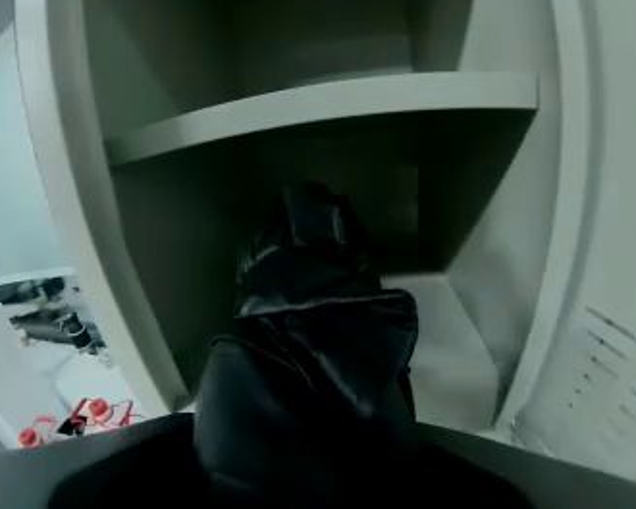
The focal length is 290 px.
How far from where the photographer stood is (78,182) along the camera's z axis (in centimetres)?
13.3

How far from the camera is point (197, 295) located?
11.42 inches

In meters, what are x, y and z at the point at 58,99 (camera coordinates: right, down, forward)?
(-0.138, -0.089, 0.116)

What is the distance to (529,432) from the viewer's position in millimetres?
142

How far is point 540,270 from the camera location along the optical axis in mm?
161

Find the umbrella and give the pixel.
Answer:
[307,373]

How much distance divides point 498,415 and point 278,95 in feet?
0.810

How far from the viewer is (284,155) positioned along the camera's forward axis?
49.2cm

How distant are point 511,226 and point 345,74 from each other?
390 mm

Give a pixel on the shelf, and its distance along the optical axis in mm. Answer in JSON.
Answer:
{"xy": [336, 110], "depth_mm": 152}

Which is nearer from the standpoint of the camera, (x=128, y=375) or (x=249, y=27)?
(x=128, y=375)

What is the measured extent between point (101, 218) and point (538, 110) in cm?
26.8

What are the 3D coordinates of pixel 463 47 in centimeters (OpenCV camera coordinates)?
(13.5, -19.2, 22.9)

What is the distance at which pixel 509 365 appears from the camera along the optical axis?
0.194 meters

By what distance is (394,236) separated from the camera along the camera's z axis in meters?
0.522

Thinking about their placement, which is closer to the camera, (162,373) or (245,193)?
(162,373)

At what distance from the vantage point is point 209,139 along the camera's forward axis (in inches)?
6.27

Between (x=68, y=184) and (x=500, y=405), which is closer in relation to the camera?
(x=68, y=184)

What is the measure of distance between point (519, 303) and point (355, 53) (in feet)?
1.476
